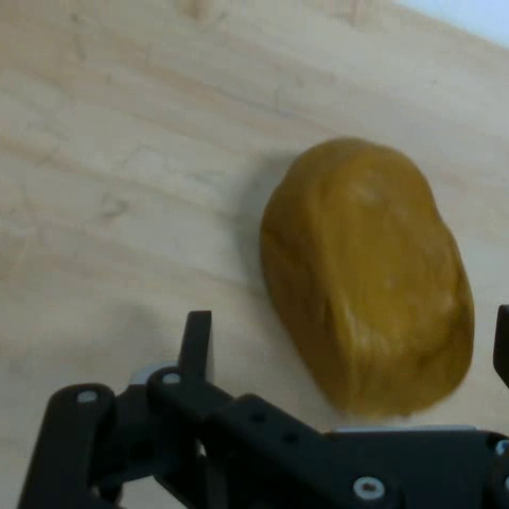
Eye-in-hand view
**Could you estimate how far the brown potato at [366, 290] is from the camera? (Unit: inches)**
7.5 inches

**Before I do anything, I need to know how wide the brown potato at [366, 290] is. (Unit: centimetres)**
6.3 centimetres

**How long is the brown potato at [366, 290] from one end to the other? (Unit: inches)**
3.7 inches

